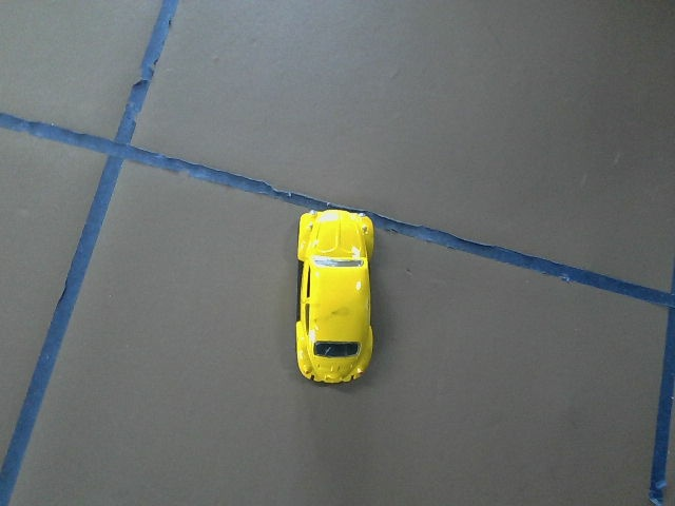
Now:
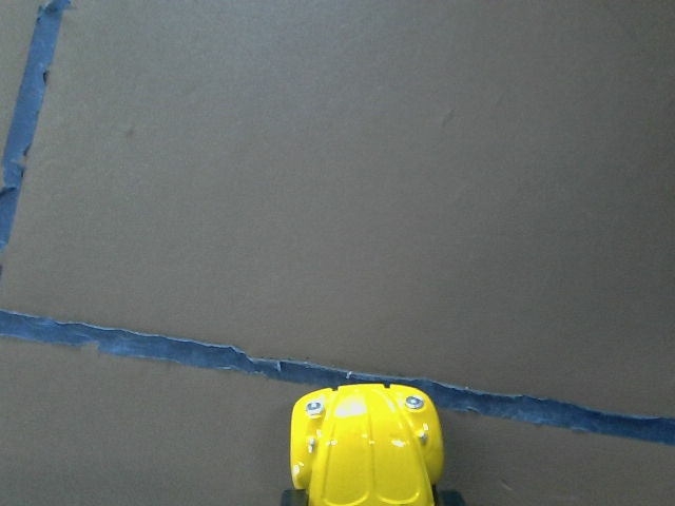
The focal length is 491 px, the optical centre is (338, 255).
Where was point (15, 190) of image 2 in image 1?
[147, 82]
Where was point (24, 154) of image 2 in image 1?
[154, 63]
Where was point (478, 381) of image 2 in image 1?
[398, 215]
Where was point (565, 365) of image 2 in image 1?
[446, 212]
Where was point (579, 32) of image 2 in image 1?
[472, 39]
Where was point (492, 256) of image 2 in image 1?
[412, 151]
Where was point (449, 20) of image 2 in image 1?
[401, 23]
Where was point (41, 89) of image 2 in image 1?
[167, 29]
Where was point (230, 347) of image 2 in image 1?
[263, 182]
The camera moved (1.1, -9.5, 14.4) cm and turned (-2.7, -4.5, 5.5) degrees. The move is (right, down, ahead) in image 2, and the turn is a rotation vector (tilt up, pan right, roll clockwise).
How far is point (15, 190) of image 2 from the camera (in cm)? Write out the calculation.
Same point in image 1: (147, 82)
Lens distortion: small
Corrected for the turn = (147, 82) rotated by (2.7, 4.5, -5.5) degrees = (171, 78)
Disparity in x = 171 - 15 = 156 px
Pixels from centre = 171 - 338 = -167 px
Depth = (focal length * move right - pixels from centre * move ahead) / disparity = (491 * 1.1 - (-167) * 14.4) / 156 = (540.1 - (-2404.8)) / 156 = 2944.9 / 156 = 18.9 cm
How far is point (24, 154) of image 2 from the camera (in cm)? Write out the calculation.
Same point in image 1: (154, 63)
Lens distortion: small
Corrected for the turn = (154, 63) rotated by (2.7, 4.5, -5.5) degrees = (176, 58)
Disparity in x = 176 - 24 = 152 px
Pixels from centre = 176 - 338 = -162 px
Depth = (focal length * move right - pixels from centre * move ahead) / disparity = (491 * 1.1 - (-162) * 14.4) / 152 = (540.1 - (-2332.8)) / 152 = 2872.9 / 152 = 18.9 cm
